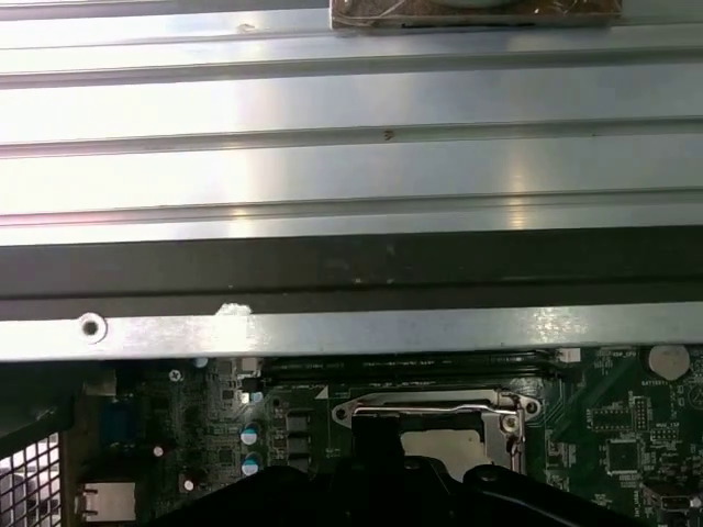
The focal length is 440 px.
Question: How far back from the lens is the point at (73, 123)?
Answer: 24.2 cm

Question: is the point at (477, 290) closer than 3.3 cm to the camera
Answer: No

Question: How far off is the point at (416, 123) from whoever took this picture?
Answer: 24.0 cm

